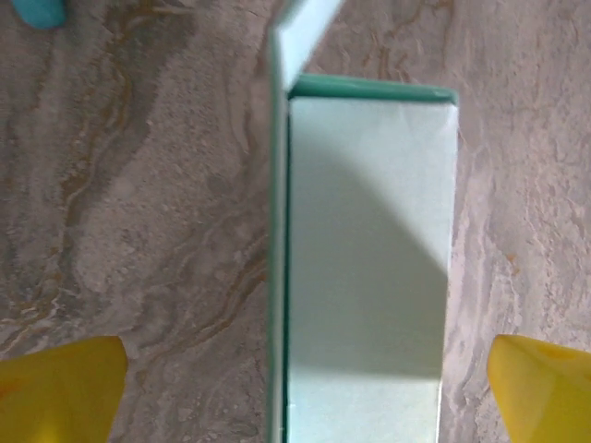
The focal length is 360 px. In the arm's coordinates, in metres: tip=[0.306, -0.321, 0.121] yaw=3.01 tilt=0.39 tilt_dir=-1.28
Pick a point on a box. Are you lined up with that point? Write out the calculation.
Box: pixel (369, 249)
Going straight down, the gripper lands at: (305, 358)
Offset right in the picture ≈ 0.016 m
Offset up in the picture ≈ 0.029 m
Picture right, in the arm's axes = (cos(yaw), sin(yaw)) = (cos(3.01), sin(3.01)) = (-0.991, 0.131)
Picture up, in the arm's axes = (-sin(yaw), cos(yaw)) = (-0.131, -0.991)
Move = offset right × picture right + offset up × picture up = 0.016 × (-0.991, 0.131) + 0.029 × (-0.131, -0.991) = (-0.020, -0.027) m
New position = tip + move = (0.306, -0.321) + (-0.020, -0.027) = (0.286, -0.348) m
Distance to move = √((-0.020)² + (-0.027)²) = 0.034 m
Lined up (within 0.02 m)? 0.034 ≥ 0.02, so no
